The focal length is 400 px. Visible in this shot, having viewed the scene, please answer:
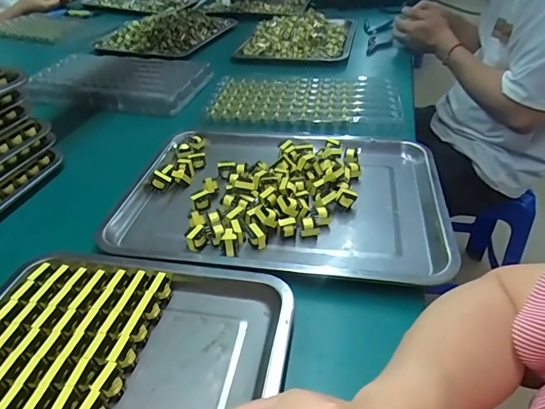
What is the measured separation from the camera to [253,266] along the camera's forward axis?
1.310 ft

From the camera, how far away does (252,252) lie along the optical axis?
1.463 feet

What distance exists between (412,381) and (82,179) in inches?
28.55

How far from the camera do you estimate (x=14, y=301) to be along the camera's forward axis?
1.210 feet

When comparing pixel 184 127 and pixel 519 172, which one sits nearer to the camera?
pixel 184 127

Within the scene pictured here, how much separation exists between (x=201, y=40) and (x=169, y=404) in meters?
0.960

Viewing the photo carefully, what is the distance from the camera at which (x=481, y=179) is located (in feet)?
3.103

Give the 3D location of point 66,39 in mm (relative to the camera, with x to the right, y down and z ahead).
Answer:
(-578, -461, 1124)

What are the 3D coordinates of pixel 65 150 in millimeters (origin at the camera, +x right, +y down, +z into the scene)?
(-398, -103, 763)

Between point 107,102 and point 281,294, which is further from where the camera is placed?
point 107,102

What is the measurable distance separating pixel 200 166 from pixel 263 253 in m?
0.204

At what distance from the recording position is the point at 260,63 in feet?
3.046

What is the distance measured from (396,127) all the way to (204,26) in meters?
0.715

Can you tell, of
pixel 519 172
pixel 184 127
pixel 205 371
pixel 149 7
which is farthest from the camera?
pixel 149 7

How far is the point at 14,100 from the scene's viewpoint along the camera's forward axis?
1.749 ft

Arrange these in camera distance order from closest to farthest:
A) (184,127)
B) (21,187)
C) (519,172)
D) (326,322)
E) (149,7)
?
(326,322)
(21,187)
(184,127)
(519,172)
(149,7)

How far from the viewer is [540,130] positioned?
85.6 centimetres

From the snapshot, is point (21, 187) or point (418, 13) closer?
point (21, 187)

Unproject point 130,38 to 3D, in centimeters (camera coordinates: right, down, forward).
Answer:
(-35.9, -41.7, 101.5)

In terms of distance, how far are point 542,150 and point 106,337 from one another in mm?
951

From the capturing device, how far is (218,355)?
340 millimetres

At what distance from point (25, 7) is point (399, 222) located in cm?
139.0

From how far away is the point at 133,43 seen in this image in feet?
3.315
